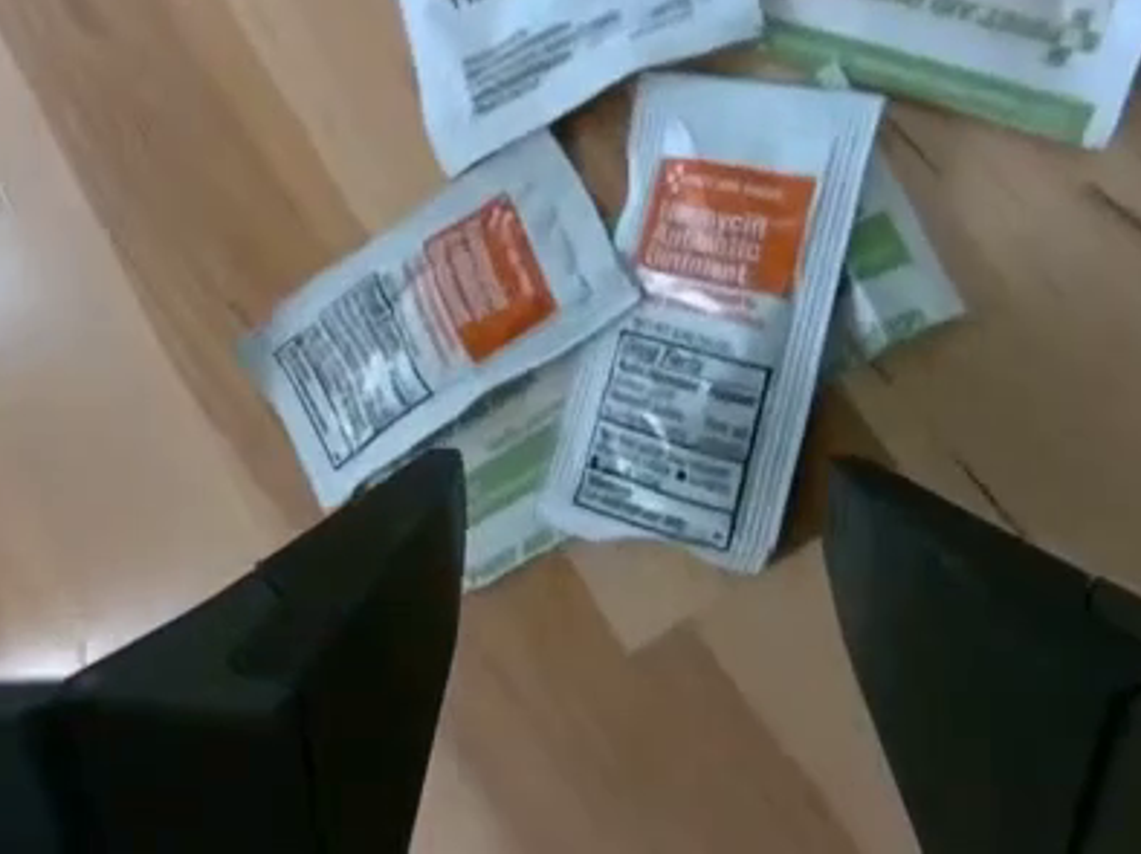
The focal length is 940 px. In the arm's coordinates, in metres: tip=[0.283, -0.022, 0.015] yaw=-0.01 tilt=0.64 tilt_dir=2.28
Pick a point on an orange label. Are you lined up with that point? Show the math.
Orange label: at (731, 212)
Spot straight below the gripper: (695, 499)
Error right in the picture ≈ 0.007 m
Error up in the picture ≈ 0.036 m
Picture right, in the arm's axes = (cos(yaw), sin(yaw)) = (cos(-0.01), sin(-0.01)) = (1.000, -0.010)
Picture up, in the arm's axes = (-sin(yaw), cos(yaw)) = (0.010, 1.000)
Move = error right × picture right + error up × picture up = 0.007 × (1.000, -0.010) + 0.036 × (0.010, 1.000) = (0.007, 0.036) m
New position = tip + move = (0.283, -0.022) + (0.007, 0.036) = (0.290, 0.014) m
Distance to move = √(0.007² + 0.036²) = 0.037 m
Lined up (within 0.02 m)? 0.037 ≥ 0.02, so no
